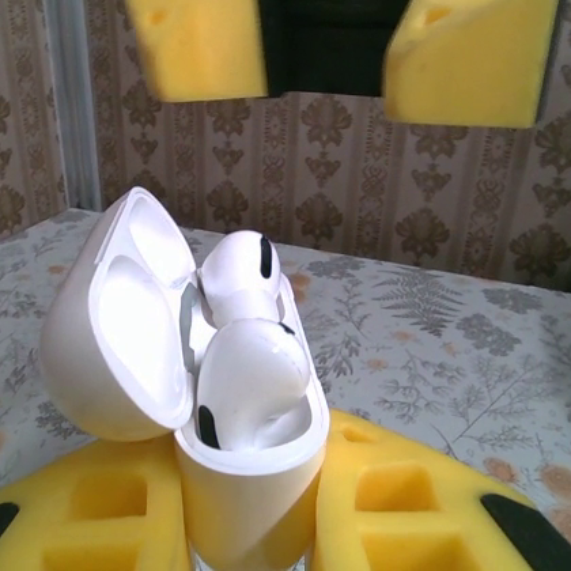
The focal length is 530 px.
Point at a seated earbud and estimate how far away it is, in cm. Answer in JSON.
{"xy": [253, 379], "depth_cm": 6.8}
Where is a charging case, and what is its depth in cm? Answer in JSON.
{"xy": [127, 333], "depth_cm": 6.8}
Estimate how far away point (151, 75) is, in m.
0.131
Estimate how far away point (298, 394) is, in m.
0.070
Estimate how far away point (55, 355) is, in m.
0.062
